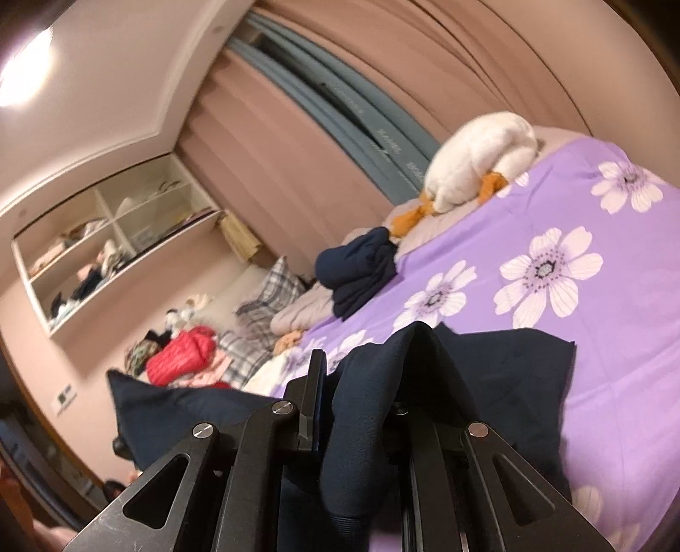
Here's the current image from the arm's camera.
Query: What depth would a depth sensor at the camera report for the spot at pixel <245, 375> (centimetres)? Roughly is fine.
Result: 112 centimetres.
Query: Taking depth into account, what's the distance between the spot at pixel <350, 278> and the spot at pixel <272, 166> (centimetres)? Roughly is fine.
Result: 112 centimetres.
Query: Out of the spot at pixel <272, 166> and the spot at pixel <350, 278>, which is closer in?
Result: The spot at pixel <350, 278>.
Query: what is distance between the spot at pixel <190, 316> and the spot at pixel <334, 328>
I need it in centimetres. Roughly is fine.
Result: 109 centimetres.
Query: Is it the spot at pixel <491, 141> or the spot at pixel <412, 85> that's farther from the camera?
Result: The spot at pixel <412, 85>.
